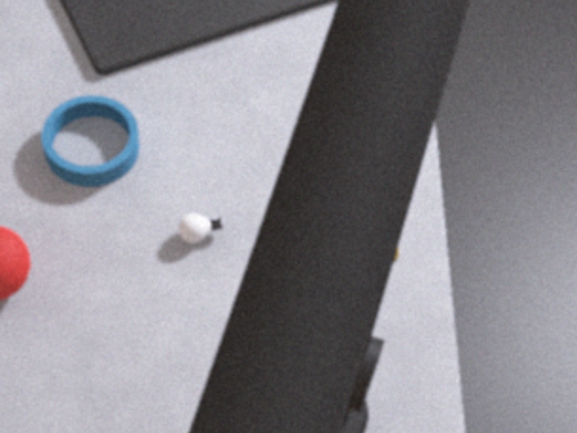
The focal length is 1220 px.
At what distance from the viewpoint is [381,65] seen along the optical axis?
1.356 ft

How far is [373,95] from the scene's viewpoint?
1.341ft

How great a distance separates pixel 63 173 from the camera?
1.138 metres

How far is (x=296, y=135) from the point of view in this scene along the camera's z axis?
1.362 feet

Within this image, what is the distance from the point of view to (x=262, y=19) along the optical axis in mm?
1263

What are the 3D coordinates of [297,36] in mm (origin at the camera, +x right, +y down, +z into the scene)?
(9, -186, 1266)

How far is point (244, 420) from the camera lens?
1.197 ft

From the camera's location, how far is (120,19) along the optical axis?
4.092 ft

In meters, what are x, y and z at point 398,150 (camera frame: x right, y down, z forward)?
(0.036, -0.022, 0.407)

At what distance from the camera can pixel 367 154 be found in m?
0.401

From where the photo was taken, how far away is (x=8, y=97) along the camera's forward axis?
119.9 cm
